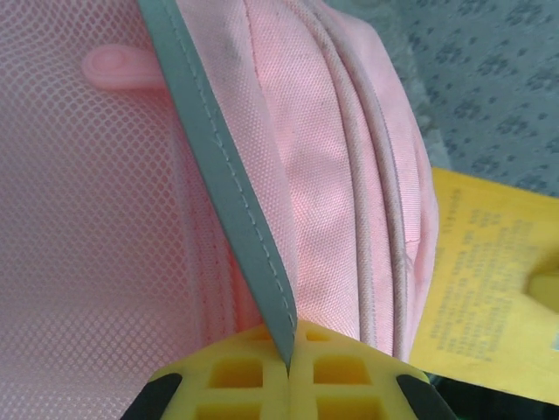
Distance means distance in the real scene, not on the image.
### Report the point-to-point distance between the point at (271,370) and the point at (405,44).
70.8 cm

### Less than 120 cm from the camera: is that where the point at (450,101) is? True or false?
True

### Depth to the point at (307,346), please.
7.4 cm

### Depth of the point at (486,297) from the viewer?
23.7 cm

